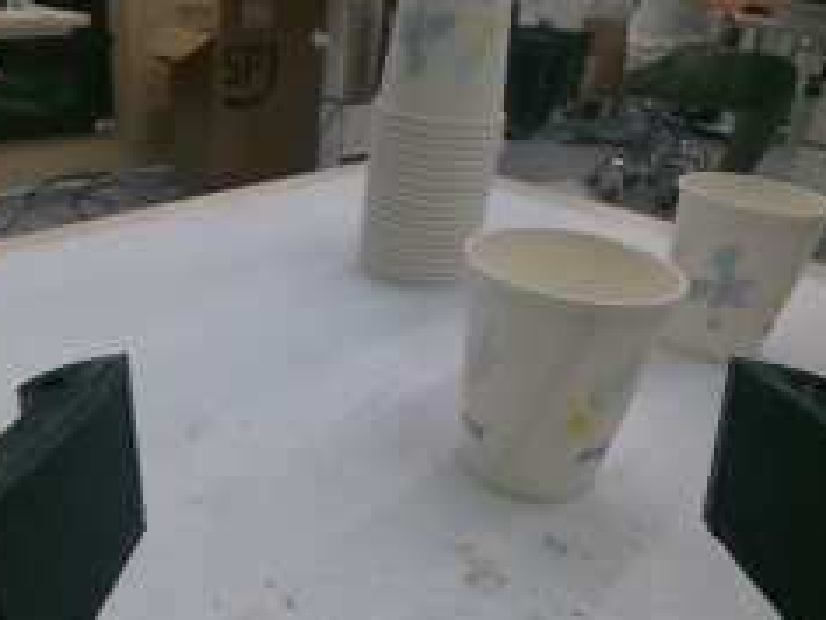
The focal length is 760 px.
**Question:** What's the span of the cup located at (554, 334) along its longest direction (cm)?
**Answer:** 9.8

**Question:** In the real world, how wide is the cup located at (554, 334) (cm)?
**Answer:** 5.6

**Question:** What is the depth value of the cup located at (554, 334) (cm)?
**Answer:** 23.0

